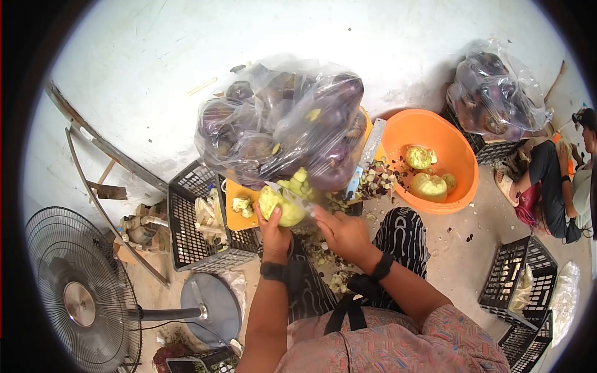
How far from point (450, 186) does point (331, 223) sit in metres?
0.723

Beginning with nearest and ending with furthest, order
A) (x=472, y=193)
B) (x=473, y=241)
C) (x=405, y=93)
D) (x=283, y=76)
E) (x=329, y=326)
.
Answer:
(x=329, y=326), (x=283, y=76), (x=472, y=193), (x=473, y=241), (x=405, y=93)

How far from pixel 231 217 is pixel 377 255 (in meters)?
0.500

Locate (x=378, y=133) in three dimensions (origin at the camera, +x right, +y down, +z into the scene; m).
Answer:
(0.221, -0.224, 0.624)

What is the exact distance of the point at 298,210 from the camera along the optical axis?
395 millimetres

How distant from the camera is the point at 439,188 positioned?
675 millimetres

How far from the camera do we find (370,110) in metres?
0.869

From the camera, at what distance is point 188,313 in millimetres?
648

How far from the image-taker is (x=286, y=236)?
0.419 meters

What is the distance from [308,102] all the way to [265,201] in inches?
9.31

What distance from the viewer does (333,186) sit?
0.526 meters

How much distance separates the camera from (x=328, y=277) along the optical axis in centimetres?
77.7

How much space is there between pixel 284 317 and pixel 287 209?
0.225 meters

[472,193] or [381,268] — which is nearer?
[381,268]

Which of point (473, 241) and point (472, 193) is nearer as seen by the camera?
point (472, 193)

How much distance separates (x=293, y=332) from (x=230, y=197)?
497 mm

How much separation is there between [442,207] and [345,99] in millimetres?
521

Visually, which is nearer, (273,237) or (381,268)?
(381,268)

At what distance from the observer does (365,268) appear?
1.072 feet

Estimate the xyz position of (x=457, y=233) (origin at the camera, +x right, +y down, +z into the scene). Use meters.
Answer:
(0.676, 0.173, 0.713)

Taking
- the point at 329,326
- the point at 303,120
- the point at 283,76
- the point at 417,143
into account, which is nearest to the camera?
the point at 329,326

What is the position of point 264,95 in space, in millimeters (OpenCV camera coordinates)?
(-138, -276, 454)

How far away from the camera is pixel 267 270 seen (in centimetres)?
35.9
